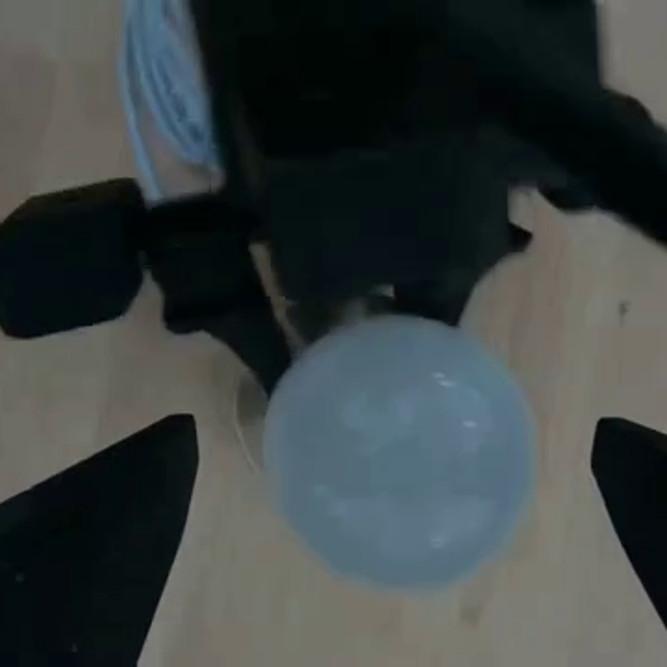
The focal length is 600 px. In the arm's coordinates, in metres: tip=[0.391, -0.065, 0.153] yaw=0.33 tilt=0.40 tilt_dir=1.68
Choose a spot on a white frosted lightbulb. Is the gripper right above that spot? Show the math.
White frosted lightbulb: at (399, 445)
Going straight down, the gripper lands at: (381, 430)
Error right in the picture ≈ 0.003 m
Error up in the picture ≈ -0.003 m
Picture right, in the arm's axes = (cos(yaw), sin(yaw)) = (cos(0.33), sin(0.33)) = (0.946, 0.324)
Picture up, in the arm's axes = (-sin(yaw), cos(yaw)) = (-0.324, 0.946)
Move = error right · picture right + error up · picture up = 0.003 · (0.946, 0.324) + (-0.003) · (-0.324, 0.946) = (0.004, -0.002) m
Target = tip + move = (0.391, -0.065) + (0.004, -0.002) = (0.395, -0.067) m
Distance to move = √(0.004² + (-0.002)²) = 0.004 m
Lined up (within 0.02 m)? 0.004 < 0.02, so yes
